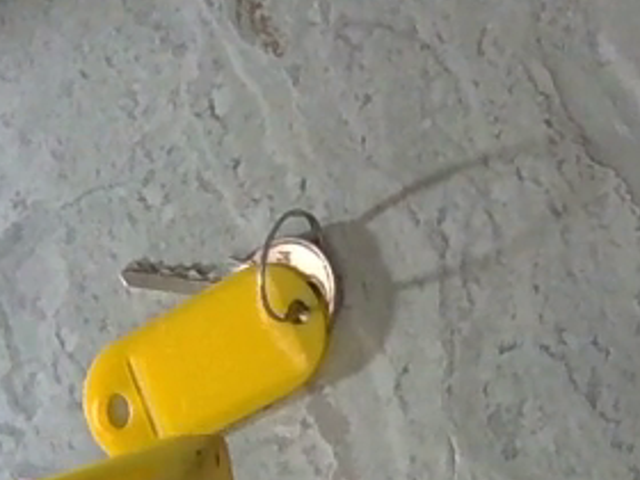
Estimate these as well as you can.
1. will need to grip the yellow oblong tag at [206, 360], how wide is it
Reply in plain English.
The yellow oblong tag at [206, 360] is roughly 2.2 cm across.
